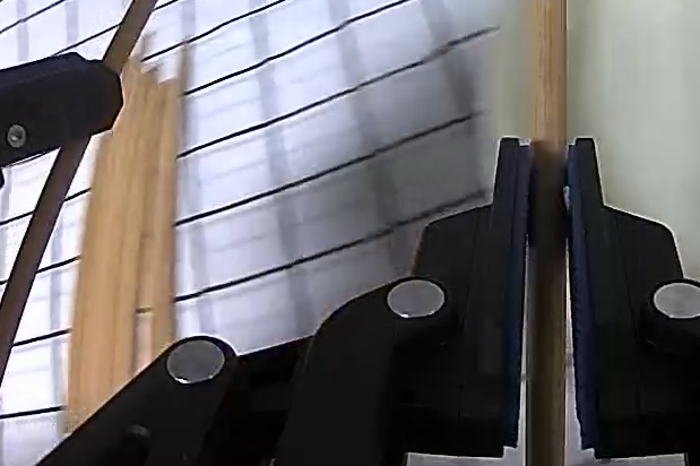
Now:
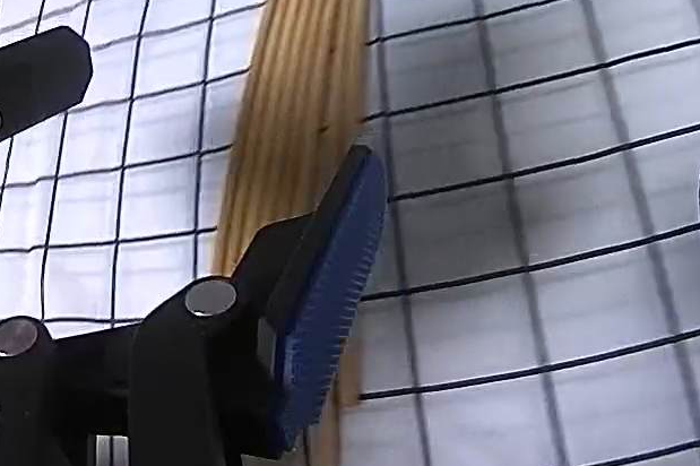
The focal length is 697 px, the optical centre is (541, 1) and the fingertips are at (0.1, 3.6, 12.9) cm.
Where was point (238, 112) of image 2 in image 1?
[82, 227]
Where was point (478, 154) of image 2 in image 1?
[271, 246]
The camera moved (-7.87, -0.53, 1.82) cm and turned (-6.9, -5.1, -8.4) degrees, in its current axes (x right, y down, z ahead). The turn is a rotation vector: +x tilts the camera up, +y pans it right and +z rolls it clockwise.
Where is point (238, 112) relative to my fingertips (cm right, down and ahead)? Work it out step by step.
Match in image 1: (82, 227)
Lens distortion: too large to triangulate
Depth ≈ 30.1 cm
Right of the camera ≈ -14.2 cm
Down from the camera ≈ 5.2 cm
From the fingertips = (right, down, depth) - fingertips = (-14.2, 5.2, 30.1) - (0.1, 3.6, 12.9) = (-14.3, 1.6, 17.2) cm
Is that point where the fingertips would close? no
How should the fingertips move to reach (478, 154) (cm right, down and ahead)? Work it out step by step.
Match in image 1: (271, 246)
Lens distortion: too large to triangulate
Depth ≈ 27.5 cm
Right of the camera ≈ -2.5 cm
Down from the camera ≈ 6.2 cm
From the fingertips = (right, down, depth) - fingertips = (-2.5, 6.2, 27.5) - (0.1, 3.6, 12.9) = (-2.6, 2.6, 14.6) cm
Is that point where the fingertips would close? no
